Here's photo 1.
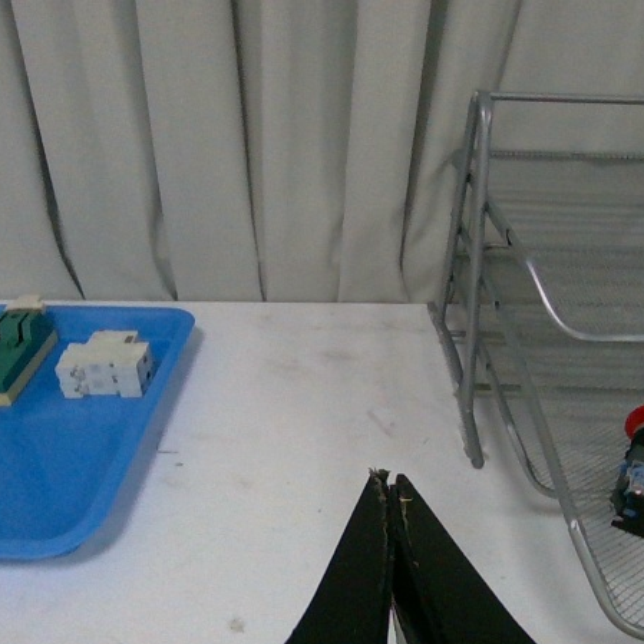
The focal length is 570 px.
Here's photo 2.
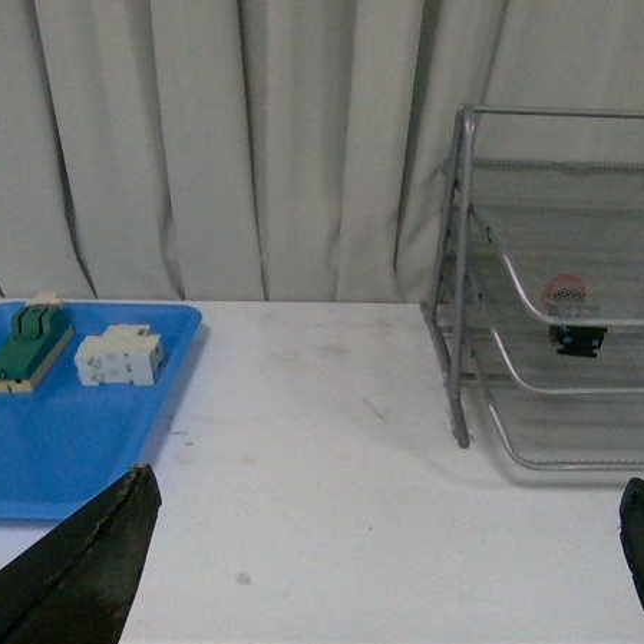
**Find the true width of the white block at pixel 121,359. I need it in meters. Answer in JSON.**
{"value_m": 0.085}

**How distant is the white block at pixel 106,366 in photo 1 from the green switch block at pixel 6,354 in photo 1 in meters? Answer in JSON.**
{"value_m": 0.110}

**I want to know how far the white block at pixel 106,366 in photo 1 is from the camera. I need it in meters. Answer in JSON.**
{"value_m": 0.521}

